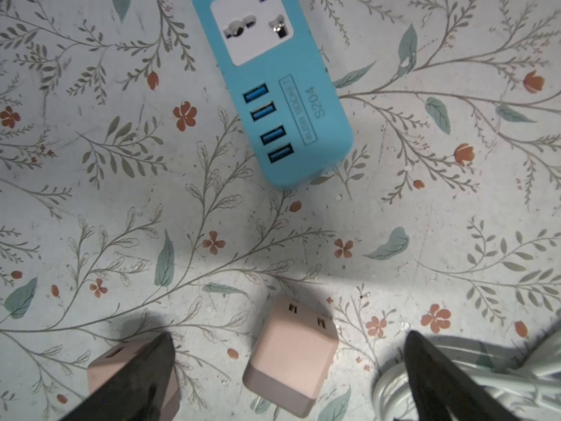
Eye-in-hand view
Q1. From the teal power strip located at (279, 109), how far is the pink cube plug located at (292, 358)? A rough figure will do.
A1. The distance is about 12 cm.

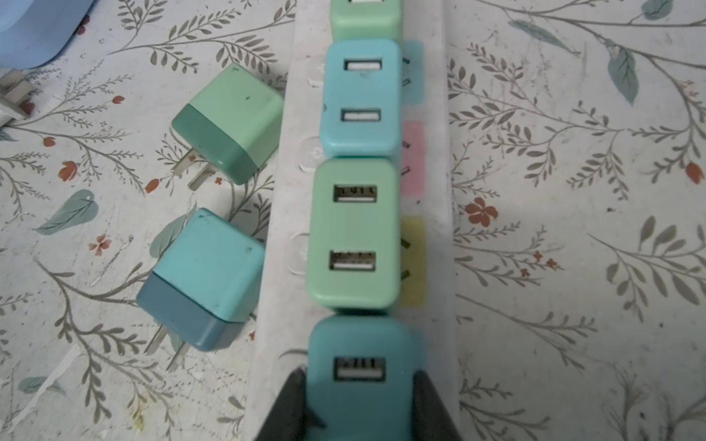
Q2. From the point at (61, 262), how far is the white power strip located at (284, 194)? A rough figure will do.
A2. The distance is about 13 cm.

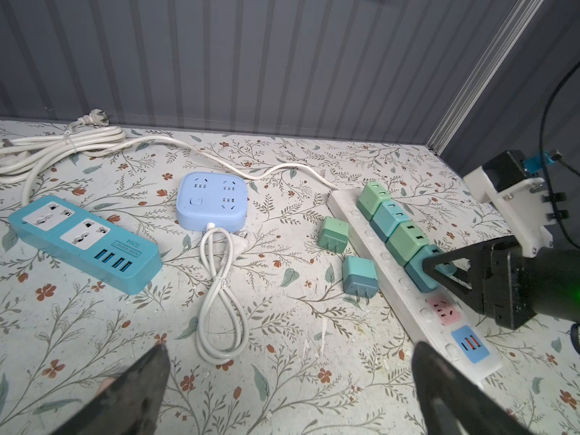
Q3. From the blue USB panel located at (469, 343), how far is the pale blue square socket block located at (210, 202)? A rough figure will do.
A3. The distance is about 37 cm.

